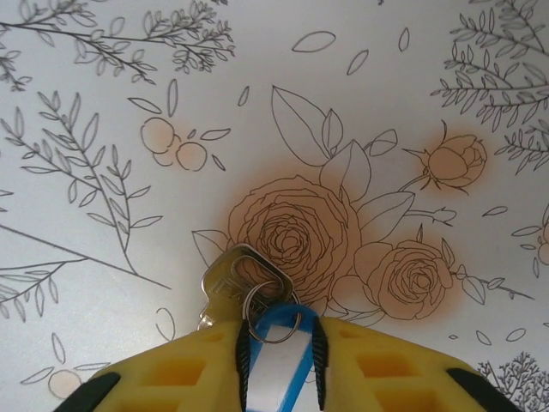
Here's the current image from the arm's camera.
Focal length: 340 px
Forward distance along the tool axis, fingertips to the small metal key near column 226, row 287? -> It's 0.4 inches.
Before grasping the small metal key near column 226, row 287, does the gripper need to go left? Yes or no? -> yes
